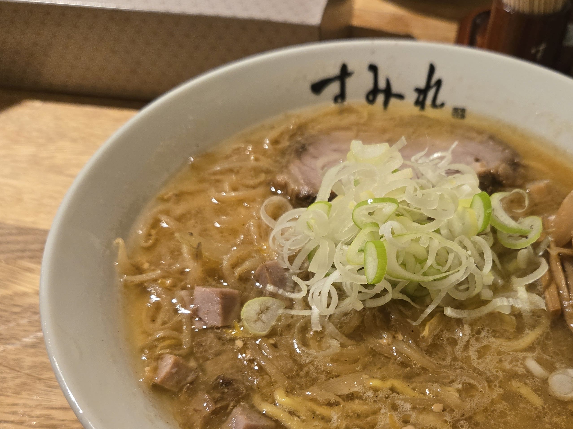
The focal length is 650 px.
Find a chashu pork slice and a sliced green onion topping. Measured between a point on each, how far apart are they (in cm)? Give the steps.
Chashu pork slice: at (339, 146), depth ≈ 26.0 cm
Sliced green onion topping: at (402, 237), depth ≈ 20.4 cm
Gap in the image plane ≈ 4.5 cm
Depth gap = 26.0 − 20.4 = 5.6 cm
Straight-line distance = √(gap in the image plane² + depth gap²) = √(4.5² + 5.6²) = 7.2 cm
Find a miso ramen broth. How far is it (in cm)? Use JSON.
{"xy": [392, 306], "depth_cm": 21.2}
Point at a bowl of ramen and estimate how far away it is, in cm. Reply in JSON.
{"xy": [397, 304], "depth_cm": 21.3}
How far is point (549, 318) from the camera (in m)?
0.213
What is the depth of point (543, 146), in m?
0.265
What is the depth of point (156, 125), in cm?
23.5
